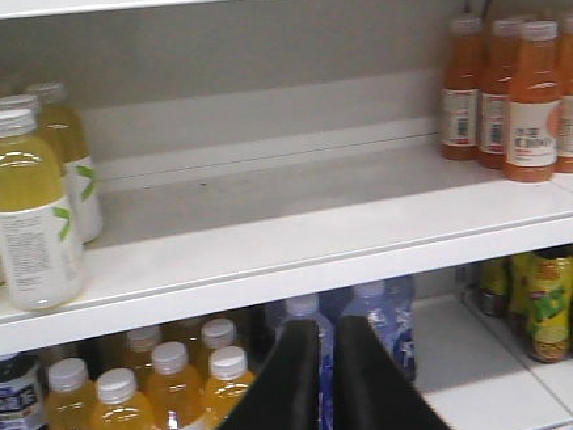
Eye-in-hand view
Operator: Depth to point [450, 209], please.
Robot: 77.1 cm.
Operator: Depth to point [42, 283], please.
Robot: 61.6 cm.
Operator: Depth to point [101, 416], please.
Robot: 71.8 cm.
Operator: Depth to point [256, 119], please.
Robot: 94.6 cm.
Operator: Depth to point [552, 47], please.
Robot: 78.2 cm.
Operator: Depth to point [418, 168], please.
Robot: 90.8 cm.
